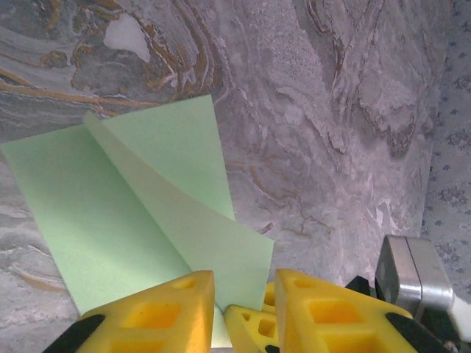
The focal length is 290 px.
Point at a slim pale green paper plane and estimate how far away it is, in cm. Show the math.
Location: (126, 191)
Edge pixels: (55, 258), (227, 185)
Apparent size = √((227 − 55)² + (258 − 185)²) = 187 px
Actual size ≈ 9.8 cm
Depth = focal length × actual size ÷ apparent size = 290 × 9.8 ÷ 187 = 15.2 cm
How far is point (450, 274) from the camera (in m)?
0.565
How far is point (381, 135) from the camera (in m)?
0.356
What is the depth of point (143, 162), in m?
0.143
